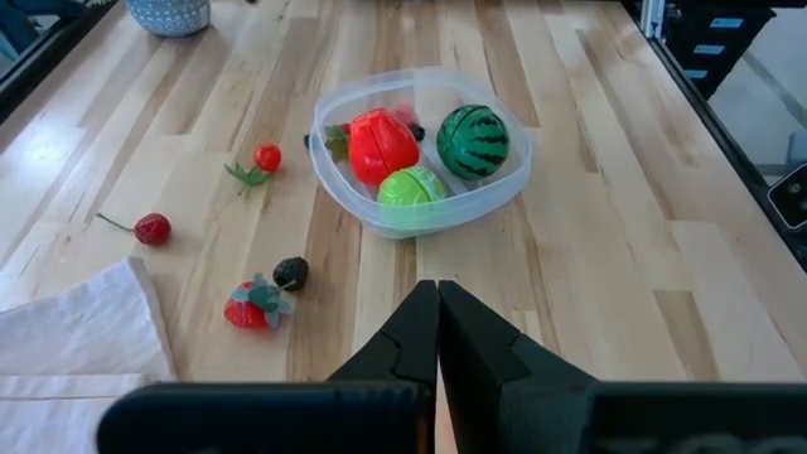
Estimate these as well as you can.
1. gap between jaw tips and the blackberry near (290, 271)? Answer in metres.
0.207 meters
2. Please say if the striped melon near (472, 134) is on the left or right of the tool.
right
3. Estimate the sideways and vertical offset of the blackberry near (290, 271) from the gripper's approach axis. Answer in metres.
left: 0.094 meters, then down: 0.072 meters
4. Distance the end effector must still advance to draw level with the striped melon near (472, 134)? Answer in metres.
0.230 meters
